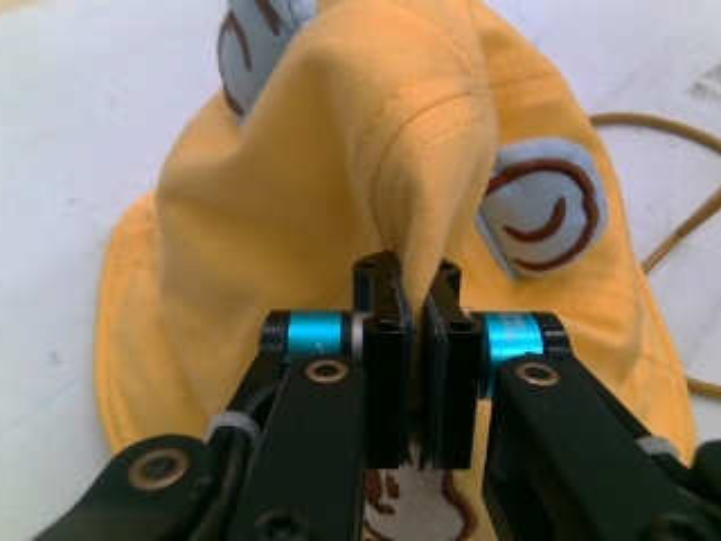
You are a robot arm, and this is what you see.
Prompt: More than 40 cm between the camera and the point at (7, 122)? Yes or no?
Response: no

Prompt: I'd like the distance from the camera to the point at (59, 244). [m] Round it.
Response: 0.20 m

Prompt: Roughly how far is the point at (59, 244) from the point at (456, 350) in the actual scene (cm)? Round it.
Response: 18 cm

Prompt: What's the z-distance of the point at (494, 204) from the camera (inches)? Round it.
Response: 6 in

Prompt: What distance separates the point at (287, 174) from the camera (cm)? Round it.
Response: 12 cm

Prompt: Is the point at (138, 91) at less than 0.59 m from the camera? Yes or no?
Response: yes

